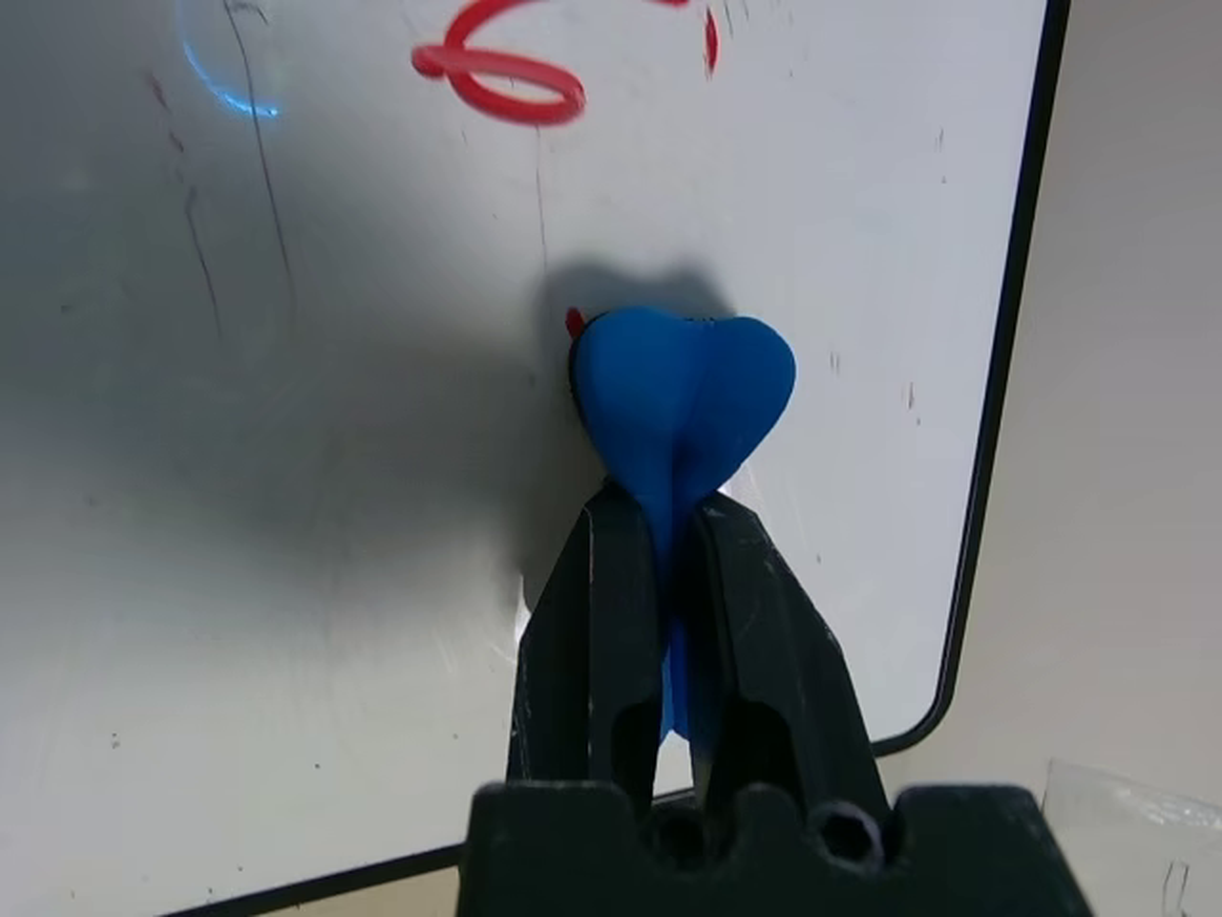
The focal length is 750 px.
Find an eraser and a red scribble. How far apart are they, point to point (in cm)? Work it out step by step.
Eraser: at (682, 394), depth ≈ 11.9 cm
Red scribble: at (503, 73), depth ≈ 11.2 cm
Offset in the image plane ≈ 5.5 cm
Depth offset = 11.9 - 11.2 = 0.7 cm
Distance = sqrt(offset in the image plane^2 + depth offset^2) = sqrt(5.5^2 + 0.7^2) = 5.5 cm
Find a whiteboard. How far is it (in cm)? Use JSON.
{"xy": [287, 574], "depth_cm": 12.3}
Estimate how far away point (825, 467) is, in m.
0.154
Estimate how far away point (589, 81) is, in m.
0.116
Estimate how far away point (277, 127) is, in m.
0.104
